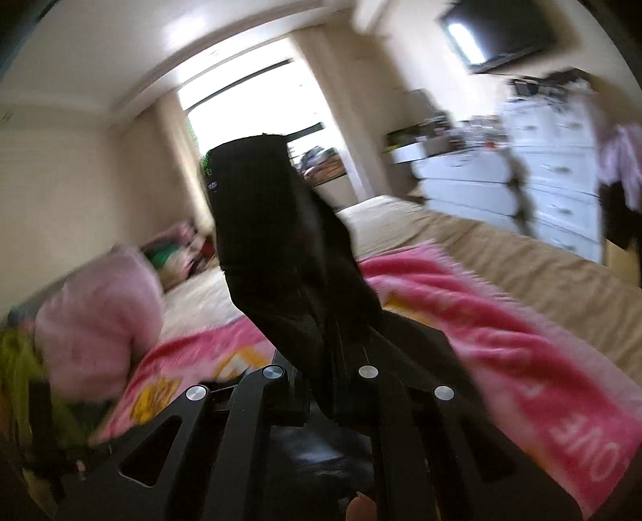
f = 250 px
In this image, the depth of the surface at (279, 452) is roughly 0.266 m.
The surface at (130, 234) lies at roughly 2.226 m from the camera.
Weighing the surface at (191, 309) against the surface at (351, 93) for camera distance, the nearer is the surface at (191, 309).
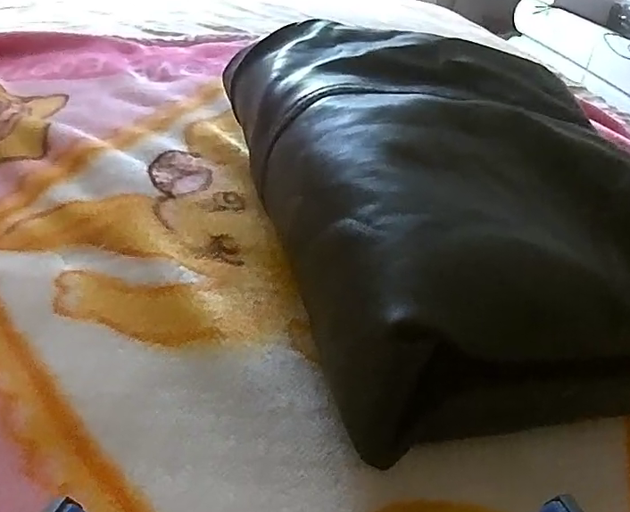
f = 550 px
In this image, the depth of the surface at (19, 102) is roughly 0.464 m.
The surface at (132, 234) lies at roughly 0.295 m from the camera.
Weighing the surface at (326, 390) against the surface at (318, 66) for camera distance, the nearer is the surface at (326, 390).
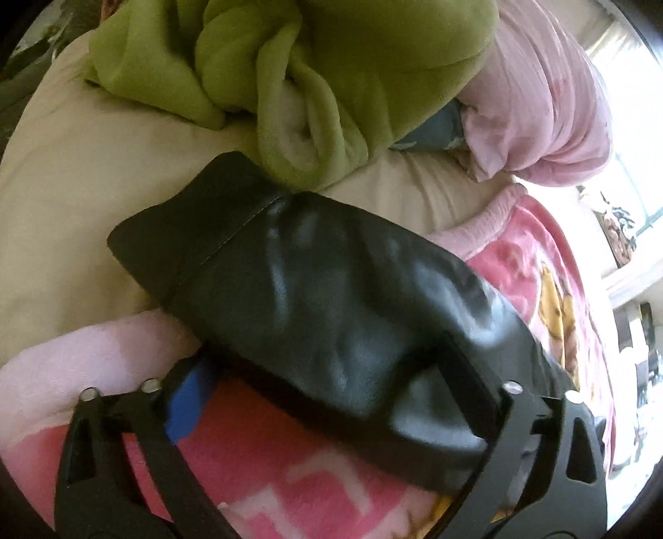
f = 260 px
In this image, the depth of the surface at (262, 302) is roughly 0.097 m.
The surface at (268, 237) lies at roughly 0.114 m from the camera.
Weighing the surface at (298, 92) against the surface at (385, 292) for camera distance, the nearer is the surface at (385, 292).
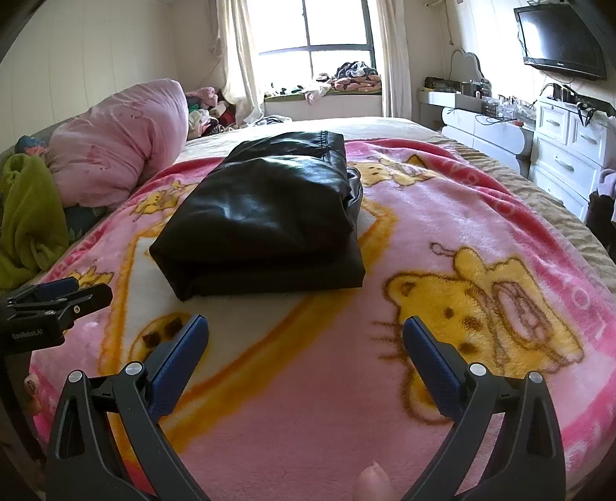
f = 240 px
In this image, the depth of the surface at (333, 360) is roughly 0.164 m.
The surface at (326, 179) lies at roughly 0.192 m from the camera.
Weighing the surface at (159, 284) against the surface at (202, 73) for camera distance, the nearer is the surface at (159, 284).
